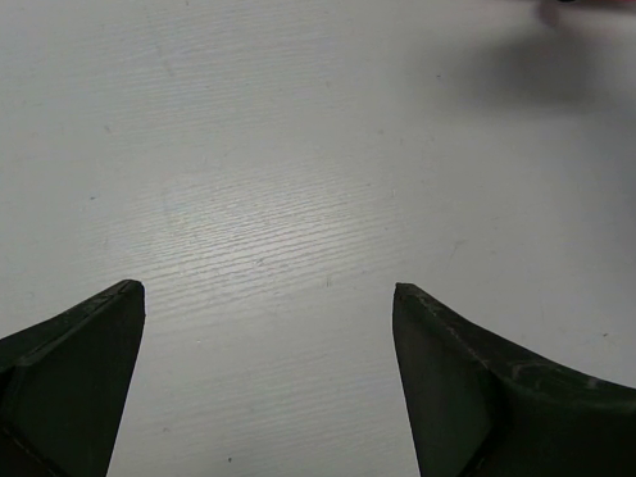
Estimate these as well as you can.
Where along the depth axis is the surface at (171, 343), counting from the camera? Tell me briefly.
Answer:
From the lens, the surface at (171, 343) is about 323 mm away.
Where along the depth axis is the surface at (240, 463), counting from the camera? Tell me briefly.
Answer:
From the lens, the surface at (240, 463) is about 314 mm away.
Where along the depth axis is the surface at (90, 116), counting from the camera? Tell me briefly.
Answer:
From the lens, the surface at (90, 116) is about 348 mm away.
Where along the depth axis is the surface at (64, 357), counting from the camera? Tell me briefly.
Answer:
From the lens, the surface at (64, 357) is about 95 mm away.
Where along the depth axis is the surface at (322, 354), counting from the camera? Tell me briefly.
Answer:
From the lens, the surface at (322, 354) is about 338 mm away.
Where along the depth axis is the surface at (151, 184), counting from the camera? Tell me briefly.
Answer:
From the lens, the surface at (151, 184) is about 345 mm away.
